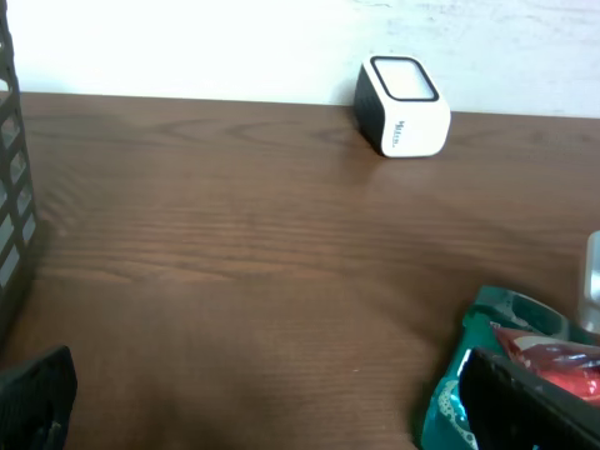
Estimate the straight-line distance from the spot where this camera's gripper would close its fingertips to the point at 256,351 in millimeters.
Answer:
176

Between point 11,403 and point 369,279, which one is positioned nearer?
point 11,403

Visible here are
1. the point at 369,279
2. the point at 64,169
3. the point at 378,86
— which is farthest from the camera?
the point at 378,86

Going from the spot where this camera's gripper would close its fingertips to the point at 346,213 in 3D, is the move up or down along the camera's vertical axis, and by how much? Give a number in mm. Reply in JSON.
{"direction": "up", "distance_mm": 45}

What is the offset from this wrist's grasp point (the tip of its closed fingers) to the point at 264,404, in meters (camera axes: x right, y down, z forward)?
(-0.012, 0.071, 0.142)

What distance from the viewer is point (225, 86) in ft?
1.829

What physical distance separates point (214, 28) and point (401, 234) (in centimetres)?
35.1

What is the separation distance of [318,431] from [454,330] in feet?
0.436

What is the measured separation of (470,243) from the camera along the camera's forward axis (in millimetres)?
393

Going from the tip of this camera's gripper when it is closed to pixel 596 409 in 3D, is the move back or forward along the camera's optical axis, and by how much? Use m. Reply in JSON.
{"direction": "back", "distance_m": 0.026}

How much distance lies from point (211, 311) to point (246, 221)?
0.106 m

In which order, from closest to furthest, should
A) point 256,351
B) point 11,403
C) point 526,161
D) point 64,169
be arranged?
1. point 11,403
2. point 256,351
3. point 64,169
4. point 526,161

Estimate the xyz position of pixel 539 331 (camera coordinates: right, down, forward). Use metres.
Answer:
(0.150, 0.068, 0.268)

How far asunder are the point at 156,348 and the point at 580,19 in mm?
700

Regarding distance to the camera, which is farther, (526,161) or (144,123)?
(526,161)

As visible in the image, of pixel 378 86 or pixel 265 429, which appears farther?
pixel 378 86

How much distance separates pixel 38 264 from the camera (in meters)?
0.288

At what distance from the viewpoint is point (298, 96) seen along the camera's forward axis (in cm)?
58.8

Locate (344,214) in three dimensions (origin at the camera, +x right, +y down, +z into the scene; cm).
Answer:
(4.2, -1.0, 39.6)

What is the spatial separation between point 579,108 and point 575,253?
0.413 m

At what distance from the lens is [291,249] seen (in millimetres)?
345

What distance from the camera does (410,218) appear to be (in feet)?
1.342

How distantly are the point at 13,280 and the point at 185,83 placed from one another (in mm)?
390

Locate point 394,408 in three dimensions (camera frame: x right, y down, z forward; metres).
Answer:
(0.056, 0.110, 0.249)

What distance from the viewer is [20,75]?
1.622ft

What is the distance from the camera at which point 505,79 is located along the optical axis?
2.091 ft

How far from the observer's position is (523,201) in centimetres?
46.5
